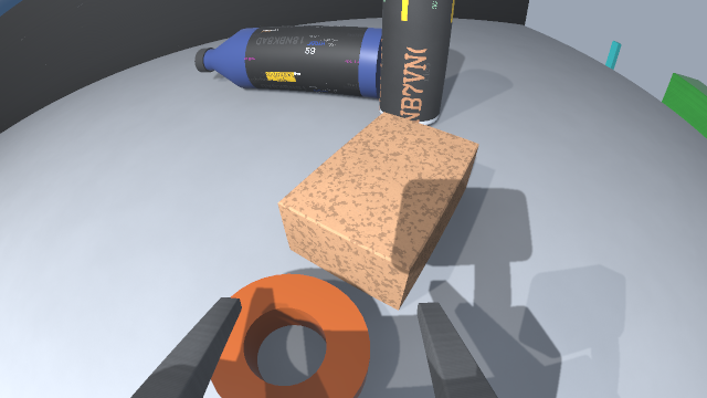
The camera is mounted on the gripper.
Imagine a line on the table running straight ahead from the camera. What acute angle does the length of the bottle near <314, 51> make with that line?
74 degrees
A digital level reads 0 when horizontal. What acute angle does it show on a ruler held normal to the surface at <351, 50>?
36 degrees
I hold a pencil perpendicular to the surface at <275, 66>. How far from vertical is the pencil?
86 degrees
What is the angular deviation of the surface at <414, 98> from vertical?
0 degrees
